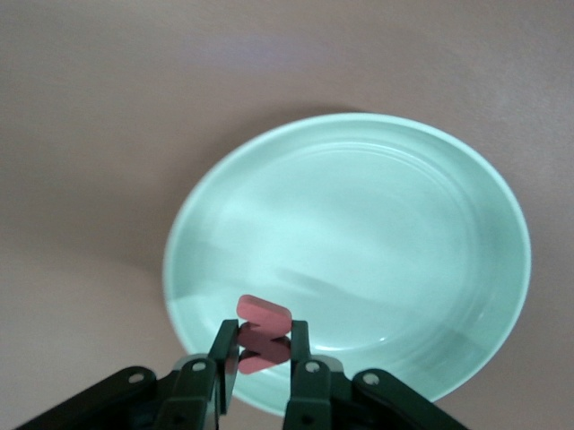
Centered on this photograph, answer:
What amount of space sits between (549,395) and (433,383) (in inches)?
4.17

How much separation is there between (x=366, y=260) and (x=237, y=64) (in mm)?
130

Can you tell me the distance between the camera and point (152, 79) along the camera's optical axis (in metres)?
0.175

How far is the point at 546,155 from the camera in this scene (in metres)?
0.188

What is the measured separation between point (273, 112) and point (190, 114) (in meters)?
0.043

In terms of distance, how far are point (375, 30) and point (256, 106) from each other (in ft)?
0.225

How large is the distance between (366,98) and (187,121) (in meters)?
0.094

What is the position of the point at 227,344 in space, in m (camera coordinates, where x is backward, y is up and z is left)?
(-0.136, -0.050, 0.024)

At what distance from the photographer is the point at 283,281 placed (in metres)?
0.212

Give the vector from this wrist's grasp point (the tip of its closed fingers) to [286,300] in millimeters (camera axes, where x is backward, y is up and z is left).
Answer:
(-54, 7, -9)

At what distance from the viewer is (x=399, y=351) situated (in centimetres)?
22.9

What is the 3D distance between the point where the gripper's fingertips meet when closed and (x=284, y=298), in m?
0.054

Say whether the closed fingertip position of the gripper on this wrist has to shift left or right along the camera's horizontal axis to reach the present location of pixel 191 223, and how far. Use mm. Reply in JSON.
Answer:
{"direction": "left", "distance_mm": 40}

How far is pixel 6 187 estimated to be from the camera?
0.197 meters

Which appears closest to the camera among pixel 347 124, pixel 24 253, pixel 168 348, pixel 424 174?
pixel 347 124

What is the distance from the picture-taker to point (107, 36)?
168 millimetres

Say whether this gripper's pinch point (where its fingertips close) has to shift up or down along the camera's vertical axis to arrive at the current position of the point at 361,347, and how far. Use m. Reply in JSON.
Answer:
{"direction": "down", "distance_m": 0.028}

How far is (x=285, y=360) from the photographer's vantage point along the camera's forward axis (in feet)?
0.495

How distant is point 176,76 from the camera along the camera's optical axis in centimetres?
17.5

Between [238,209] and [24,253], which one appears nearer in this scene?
[238,209]

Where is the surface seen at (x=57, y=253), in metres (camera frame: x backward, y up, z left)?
(-0.213, -0.023, 0.143)

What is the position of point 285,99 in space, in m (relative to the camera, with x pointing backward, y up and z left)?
(-0.179, 0.060, 0.002)

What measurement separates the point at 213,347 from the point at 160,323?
0.116 metres

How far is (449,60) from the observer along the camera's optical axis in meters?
0.171

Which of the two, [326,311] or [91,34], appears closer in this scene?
[91,34]

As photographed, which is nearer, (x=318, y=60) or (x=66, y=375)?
(x=318, y=60)

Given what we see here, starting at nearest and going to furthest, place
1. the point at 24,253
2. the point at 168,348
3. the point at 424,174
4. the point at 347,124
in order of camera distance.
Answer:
1. the point at 347,124
2. the point at 424,174
3. the point at 24,253
4. the point at 168,348
